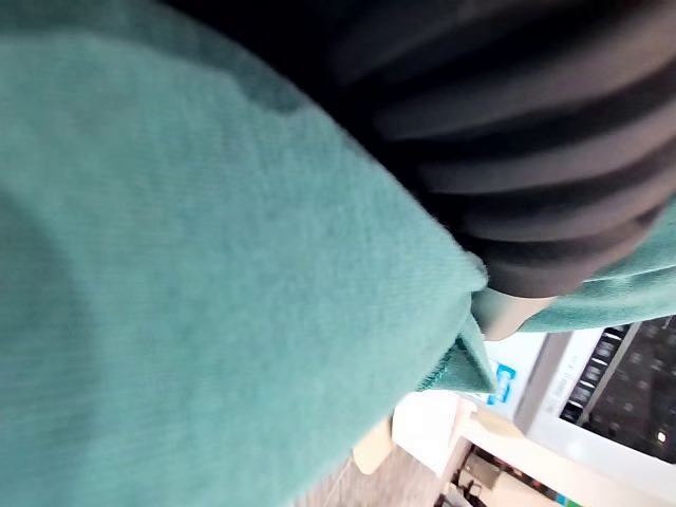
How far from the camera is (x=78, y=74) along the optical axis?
1.96 inches

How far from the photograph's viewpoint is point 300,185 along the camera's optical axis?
0.063m

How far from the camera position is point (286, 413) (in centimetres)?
6.4

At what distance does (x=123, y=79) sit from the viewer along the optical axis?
0.053m

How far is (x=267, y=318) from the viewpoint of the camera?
0.203 ft

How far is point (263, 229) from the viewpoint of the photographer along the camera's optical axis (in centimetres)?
6.1

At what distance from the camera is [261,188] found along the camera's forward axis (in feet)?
0.199

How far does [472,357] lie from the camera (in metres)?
0.093

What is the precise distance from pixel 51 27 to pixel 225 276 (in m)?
0.046

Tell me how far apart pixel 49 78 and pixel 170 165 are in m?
0.020

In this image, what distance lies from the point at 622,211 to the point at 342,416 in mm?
74

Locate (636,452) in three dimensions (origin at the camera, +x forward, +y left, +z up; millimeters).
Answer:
(273, -252, -165)

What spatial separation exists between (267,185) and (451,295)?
4.6 cm

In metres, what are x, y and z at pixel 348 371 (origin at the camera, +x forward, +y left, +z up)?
(0.072, 0.000, -0.025)

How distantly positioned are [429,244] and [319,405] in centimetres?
4.2

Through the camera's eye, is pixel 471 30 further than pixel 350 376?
No

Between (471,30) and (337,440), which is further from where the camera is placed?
(337,440)

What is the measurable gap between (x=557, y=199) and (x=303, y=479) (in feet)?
0.249

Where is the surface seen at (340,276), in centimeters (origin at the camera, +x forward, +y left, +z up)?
(6.7, 0.1, -0.3)

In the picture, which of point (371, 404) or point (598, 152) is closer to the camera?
point (598, 152)

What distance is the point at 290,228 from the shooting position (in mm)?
63
